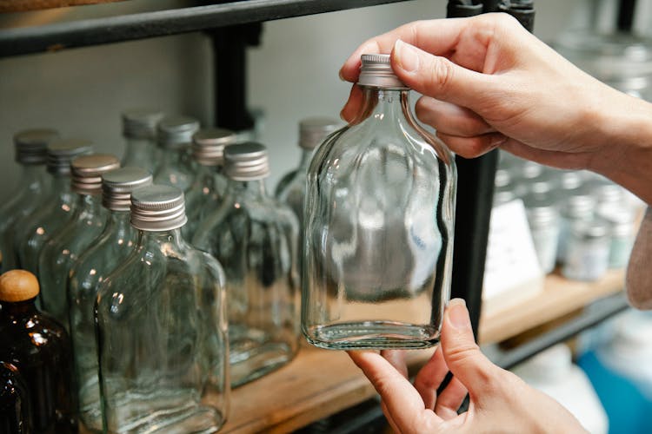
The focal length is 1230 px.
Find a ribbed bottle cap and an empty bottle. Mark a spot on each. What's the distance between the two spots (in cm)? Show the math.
Ribbed bottle cap: pixel (157, 208), depth ≈ 68.7 cm
Empty bottle: pixel (377, 226), depth ≈ 70.6 cm
Gap across the image ≈ 12.4 cm
Depth gap = 70.6 - 68.7 = 1.9 cm
Total distance = sqrt(gap across the image^2 + depth gap^2) = sqrt(12.4^2 + 1.9^2) = 12.5 cm
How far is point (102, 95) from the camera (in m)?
0.89
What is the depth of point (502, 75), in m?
0.69
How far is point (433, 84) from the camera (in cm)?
66.9
